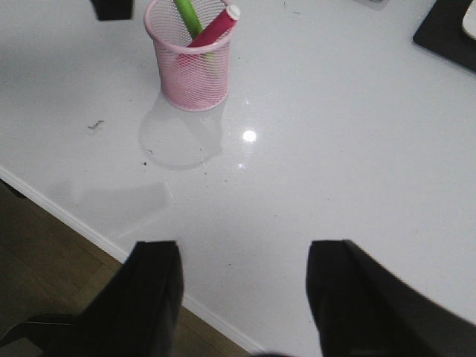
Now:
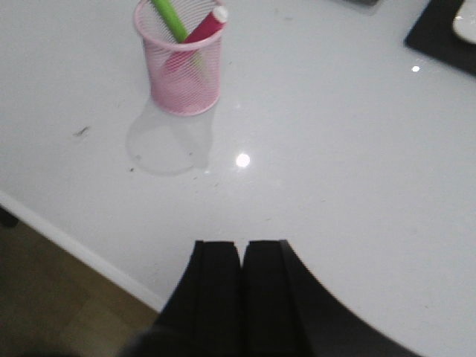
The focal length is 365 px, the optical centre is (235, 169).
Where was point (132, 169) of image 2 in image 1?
[144, 164]
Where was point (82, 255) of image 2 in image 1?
[99, 244]
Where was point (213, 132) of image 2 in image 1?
[222, 127]
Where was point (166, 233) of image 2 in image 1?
[176, 226]
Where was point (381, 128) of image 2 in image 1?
[385, 127]
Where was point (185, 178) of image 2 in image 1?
[195, 173]
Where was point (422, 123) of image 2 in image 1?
[425, 123]
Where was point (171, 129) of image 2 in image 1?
[182, 124]
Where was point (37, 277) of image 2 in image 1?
[51, 243]
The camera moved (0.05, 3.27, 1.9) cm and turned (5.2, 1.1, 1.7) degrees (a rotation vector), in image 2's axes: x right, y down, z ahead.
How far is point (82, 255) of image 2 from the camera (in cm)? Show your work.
In image 1: (99, 244)
Lens distortion: small
Without the rotation = (99, 244) rotated by (-5.2, -1.1, -1.7) degrees = (90, 284)
Disparity in y = 284 - 255 = 29 px
Pixels from centre = 284 - 169 = 115 px
Depth = (focal length * move down - pixels from centre * move ahead) / disparity = (365 * 3.27 - 115 * 1.9) / 29 = (1193.55 - 218.5) / 29 = 975.05 / 29 = 33.6 cm
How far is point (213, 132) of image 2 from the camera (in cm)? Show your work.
In image 1: (222, 127)
Lens distortion: small
Without the rotation = (222, 127) rotated by (-5.2, -1.1, -1.7) degrees = (214, 161)
Disparity in y = 161 - 132 = 29 px
Pixels from centre = 161 - 169 = -8 px
Depth = (focal length * move down - pixels from centre * move ahead) / disparity = (365 * 3.27 - (-8) * 1.9) / 29 = (1193.55 - (-15.2)) / 29 = 1208.75 / 29 = 41.7 cm
